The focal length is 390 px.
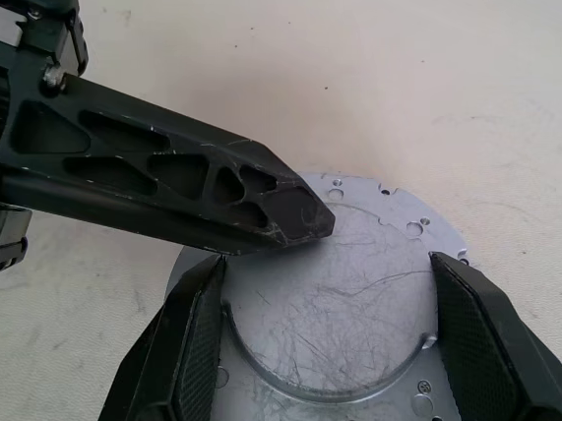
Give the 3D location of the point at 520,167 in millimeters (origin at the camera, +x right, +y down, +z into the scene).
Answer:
(103, -18, 166)

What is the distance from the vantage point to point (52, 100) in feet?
0.231

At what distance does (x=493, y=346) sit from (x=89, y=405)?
4.54 inches

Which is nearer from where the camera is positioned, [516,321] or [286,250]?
[516,321]

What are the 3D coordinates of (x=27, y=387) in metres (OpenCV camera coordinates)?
(-0.080, 0.056, 0.123)

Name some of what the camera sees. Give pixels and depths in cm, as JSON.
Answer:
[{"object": "lid", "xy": [343, 313], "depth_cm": 9.3}]

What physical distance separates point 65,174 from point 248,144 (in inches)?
1.49

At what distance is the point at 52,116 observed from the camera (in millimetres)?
71

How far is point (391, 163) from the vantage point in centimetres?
16.9

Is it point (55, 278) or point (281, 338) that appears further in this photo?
point (55, 278)

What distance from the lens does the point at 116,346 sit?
0.129m

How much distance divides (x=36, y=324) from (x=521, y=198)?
0.617 feet

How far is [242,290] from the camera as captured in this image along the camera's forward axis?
0.319 ft

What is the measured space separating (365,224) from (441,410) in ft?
0.157

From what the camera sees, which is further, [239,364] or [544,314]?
[544,314]

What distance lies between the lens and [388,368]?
8.6 cm

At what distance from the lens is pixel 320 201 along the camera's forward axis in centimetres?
10.0

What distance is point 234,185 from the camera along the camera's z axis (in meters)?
0.087
